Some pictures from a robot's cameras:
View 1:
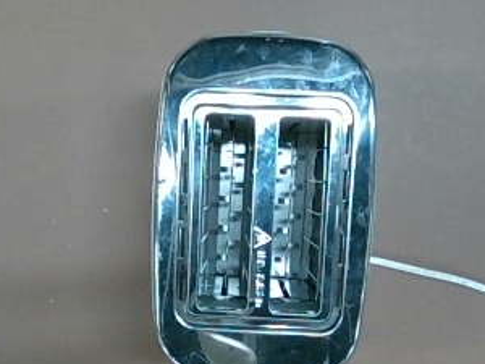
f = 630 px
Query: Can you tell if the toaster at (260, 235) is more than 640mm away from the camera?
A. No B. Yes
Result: A.
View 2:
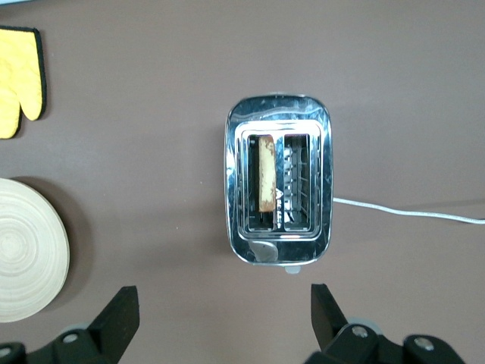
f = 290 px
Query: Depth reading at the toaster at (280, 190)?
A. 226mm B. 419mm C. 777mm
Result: B.
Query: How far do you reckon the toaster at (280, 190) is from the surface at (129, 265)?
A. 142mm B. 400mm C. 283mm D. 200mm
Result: B.
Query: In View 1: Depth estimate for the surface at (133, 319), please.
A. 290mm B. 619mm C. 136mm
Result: B.
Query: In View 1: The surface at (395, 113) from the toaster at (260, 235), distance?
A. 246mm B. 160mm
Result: A.
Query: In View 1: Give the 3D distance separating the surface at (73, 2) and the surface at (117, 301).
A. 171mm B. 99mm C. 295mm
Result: C.
